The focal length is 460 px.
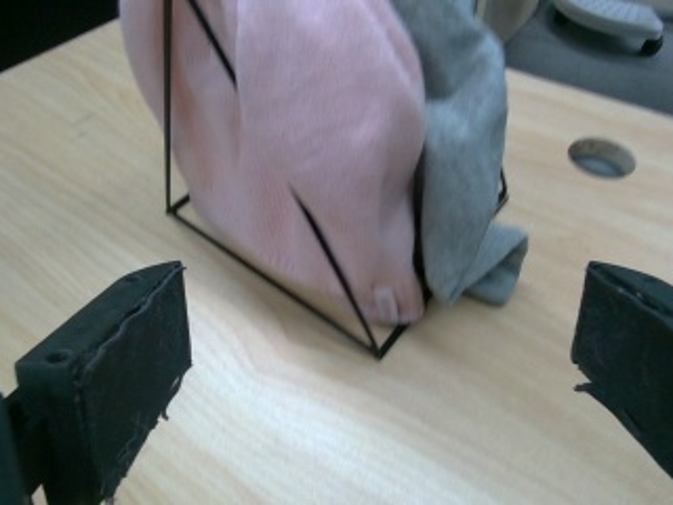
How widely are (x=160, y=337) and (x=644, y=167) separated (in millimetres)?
385

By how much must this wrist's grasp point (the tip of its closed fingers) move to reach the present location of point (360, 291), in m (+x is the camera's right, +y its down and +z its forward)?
(0.003, 0.014, 0.128)

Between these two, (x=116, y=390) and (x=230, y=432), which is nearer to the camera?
(x=116, y=390)

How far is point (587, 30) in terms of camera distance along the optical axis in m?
1.638

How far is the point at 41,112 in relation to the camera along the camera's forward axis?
42.9 centimetres

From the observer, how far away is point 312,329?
27.0cm

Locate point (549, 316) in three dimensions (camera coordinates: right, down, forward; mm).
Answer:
(127, 38, 269)

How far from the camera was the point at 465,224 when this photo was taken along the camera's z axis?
211mm

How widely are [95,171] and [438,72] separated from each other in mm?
294

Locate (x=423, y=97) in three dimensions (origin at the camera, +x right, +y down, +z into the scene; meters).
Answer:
(0.037, -0.065, 0.191)

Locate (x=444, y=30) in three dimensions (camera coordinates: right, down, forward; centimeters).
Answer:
(4.7, -9.6, 19.7)

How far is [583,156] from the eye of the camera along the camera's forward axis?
36.1 centimetres

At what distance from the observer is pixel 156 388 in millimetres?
81

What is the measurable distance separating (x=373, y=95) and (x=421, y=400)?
6.12 inches

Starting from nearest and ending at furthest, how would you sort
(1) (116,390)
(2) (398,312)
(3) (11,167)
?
(1) (116,390), (2) (398,312), (3) (11,167)

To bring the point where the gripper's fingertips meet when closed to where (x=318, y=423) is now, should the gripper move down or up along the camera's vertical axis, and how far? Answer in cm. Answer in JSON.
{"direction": "down", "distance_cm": 8.2}

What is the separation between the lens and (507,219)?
31.8 centimetres

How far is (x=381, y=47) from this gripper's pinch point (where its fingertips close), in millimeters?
105

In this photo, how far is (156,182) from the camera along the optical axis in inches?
14.13

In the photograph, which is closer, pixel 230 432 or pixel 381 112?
pixel 381 112

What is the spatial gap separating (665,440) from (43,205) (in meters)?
0.397

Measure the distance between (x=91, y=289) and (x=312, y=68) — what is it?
0.212 meters

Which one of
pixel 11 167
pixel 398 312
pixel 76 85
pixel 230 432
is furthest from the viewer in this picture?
pixel 76 85

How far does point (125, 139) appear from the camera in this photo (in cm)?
39.6

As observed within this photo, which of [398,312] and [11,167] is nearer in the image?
[398,312]

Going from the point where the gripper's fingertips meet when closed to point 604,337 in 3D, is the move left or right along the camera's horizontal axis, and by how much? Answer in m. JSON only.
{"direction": "right", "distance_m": 0.040}

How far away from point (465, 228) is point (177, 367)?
6.15 inches
